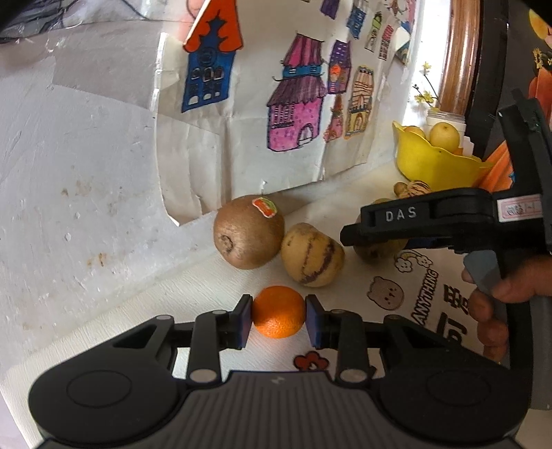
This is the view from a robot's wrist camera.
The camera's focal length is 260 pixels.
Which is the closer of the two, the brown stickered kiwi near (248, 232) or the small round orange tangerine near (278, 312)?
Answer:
The small round orange tangerine.
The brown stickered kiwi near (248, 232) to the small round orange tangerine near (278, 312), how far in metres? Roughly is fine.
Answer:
0.07 m.
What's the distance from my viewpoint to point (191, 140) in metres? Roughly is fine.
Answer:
0.15 m.
